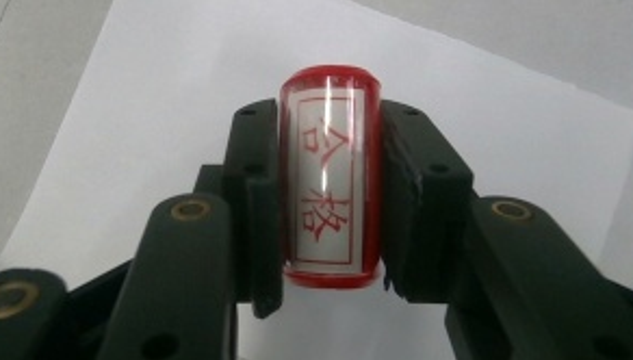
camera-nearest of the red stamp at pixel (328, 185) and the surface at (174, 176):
the red stamp at pixel (328, 185)
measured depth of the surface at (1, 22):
0.131 m
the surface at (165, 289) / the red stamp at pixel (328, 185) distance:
0.048 m
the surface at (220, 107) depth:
0.131 m
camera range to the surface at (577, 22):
0.141 m
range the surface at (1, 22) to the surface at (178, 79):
0.055 m
